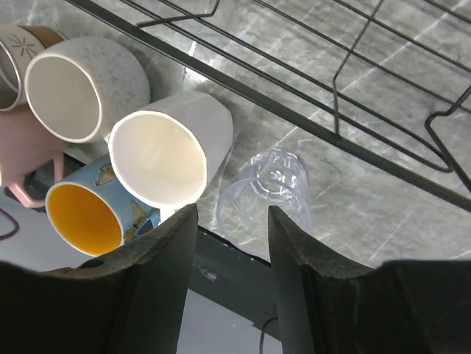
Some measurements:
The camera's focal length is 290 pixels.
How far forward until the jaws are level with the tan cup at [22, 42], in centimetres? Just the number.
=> 18.1
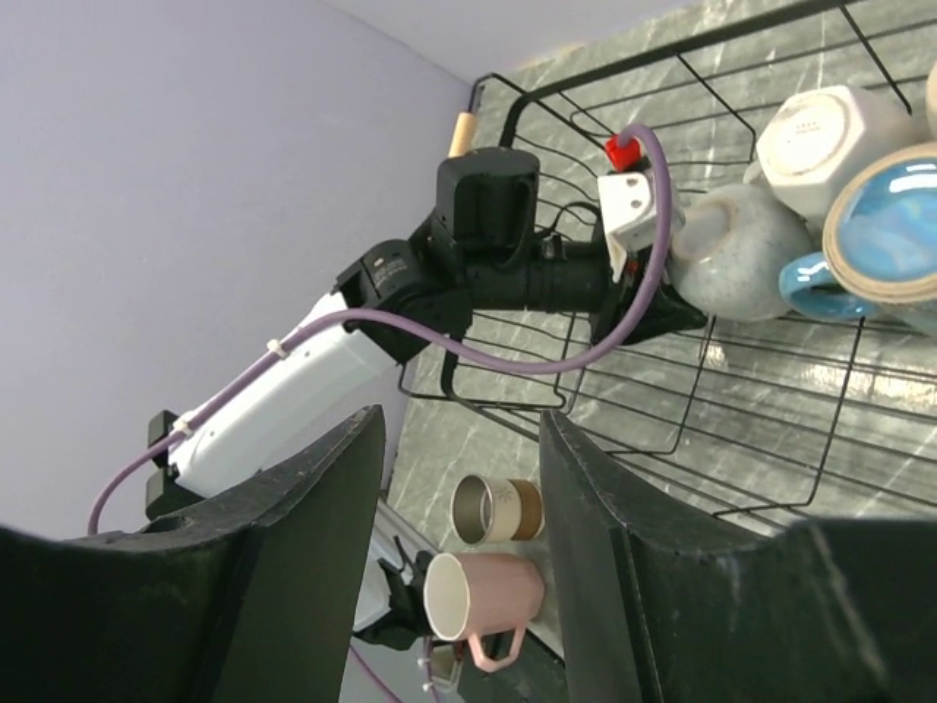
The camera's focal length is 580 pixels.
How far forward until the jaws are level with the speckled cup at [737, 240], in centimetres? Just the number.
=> 23.0
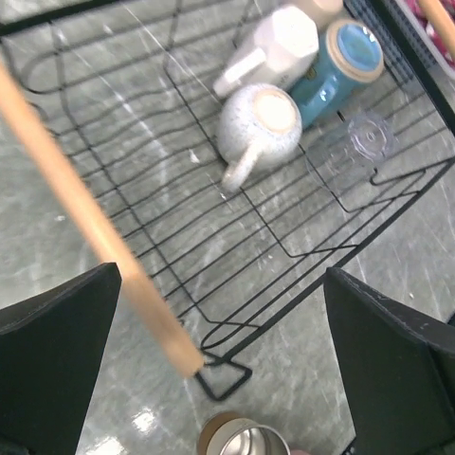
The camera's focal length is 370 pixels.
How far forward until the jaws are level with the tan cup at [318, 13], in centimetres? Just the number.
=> 40.8
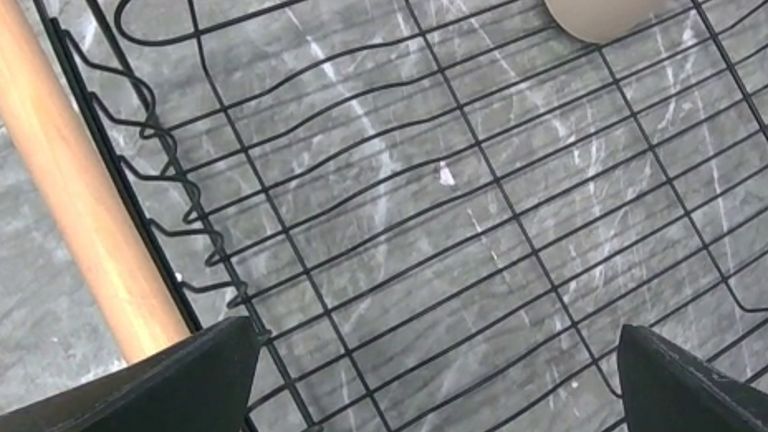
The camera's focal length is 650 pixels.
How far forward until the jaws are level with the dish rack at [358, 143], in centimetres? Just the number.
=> 23.8
